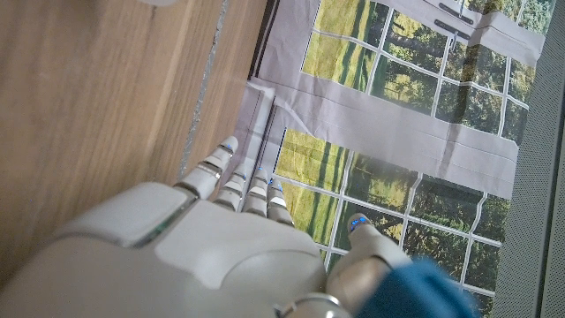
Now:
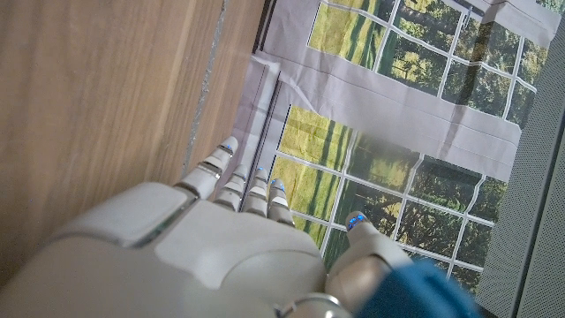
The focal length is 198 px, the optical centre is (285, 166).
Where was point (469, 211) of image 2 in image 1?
[473, 231]
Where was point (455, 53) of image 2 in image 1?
[445, 74]
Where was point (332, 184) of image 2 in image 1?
[330, 206]
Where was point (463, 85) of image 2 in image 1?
[456, 104]
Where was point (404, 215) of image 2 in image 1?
[407, 236]
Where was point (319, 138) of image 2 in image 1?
[315, 160]
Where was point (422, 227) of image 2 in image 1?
[426, 249]
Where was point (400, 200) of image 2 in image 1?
[401, 221]
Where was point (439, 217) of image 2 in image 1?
[443, 238]
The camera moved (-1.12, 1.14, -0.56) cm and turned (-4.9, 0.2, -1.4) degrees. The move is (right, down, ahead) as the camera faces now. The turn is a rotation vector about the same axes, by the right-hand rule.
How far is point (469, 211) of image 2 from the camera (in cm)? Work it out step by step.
In image 1: (473, 231)
Lens distortion: small
Corrected for the turn = (473, 231) rotated by (4.9, -0.2, 1.4) degrees = (466, 217)
Parallax in y = 217 - 211 = 6 px, too small to triangulate
Depth ≈ 58.4 cm
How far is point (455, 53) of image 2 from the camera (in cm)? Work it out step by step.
In image 1: (445, 74)
Lens distortion: small, but non-square pixels can throw off triangulation
Depth ≈ 55.5 cm
